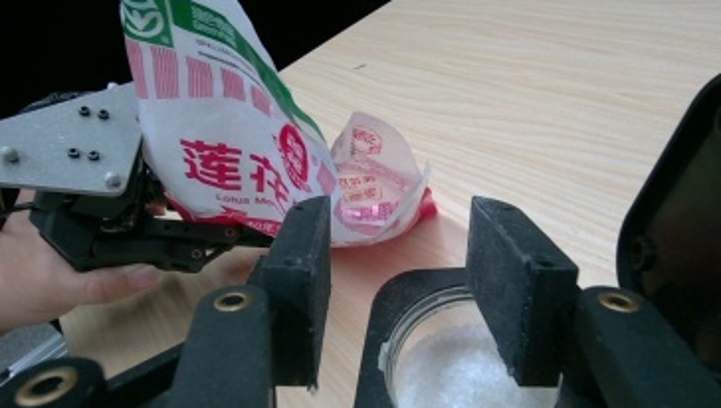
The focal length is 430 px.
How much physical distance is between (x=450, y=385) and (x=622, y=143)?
0.776 ft

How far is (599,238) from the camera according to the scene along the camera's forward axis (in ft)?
0.82

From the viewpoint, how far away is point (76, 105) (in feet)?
0.59

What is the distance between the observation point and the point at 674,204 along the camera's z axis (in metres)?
0.11

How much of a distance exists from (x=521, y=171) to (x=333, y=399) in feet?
0.65

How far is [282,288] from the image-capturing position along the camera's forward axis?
7.3 centimetres

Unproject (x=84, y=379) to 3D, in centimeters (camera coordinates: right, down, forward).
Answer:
(-3.5, 2.2, 5.5)

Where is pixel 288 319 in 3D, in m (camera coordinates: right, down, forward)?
(-0.012, 0.020, 0.074)

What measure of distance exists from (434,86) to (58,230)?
0.33 metres

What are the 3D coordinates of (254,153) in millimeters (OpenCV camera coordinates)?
(-45, -22, 184)

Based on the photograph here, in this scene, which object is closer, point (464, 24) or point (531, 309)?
point (531, 309)

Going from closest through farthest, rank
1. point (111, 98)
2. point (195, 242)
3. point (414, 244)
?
point (111, 98), point (195, 242), point (414, 244)

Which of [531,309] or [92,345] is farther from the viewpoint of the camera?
[92,345]

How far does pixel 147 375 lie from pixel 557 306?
66 mm

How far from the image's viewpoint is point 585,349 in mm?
65

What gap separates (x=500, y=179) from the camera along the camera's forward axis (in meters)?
0.31

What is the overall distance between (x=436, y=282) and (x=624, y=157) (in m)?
0.21

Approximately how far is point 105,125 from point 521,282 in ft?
0.59

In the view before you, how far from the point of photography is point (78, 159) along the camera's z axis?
17.2 centimetres

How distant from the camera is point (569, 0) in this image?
1.555 ft

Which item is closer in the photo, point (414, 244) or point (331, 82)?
point (414, 244)

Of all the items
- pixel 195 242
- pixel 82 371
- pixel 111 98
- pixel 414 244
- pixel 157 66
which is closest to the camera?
pixel 82 371

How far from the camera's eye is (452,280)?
0.16 m
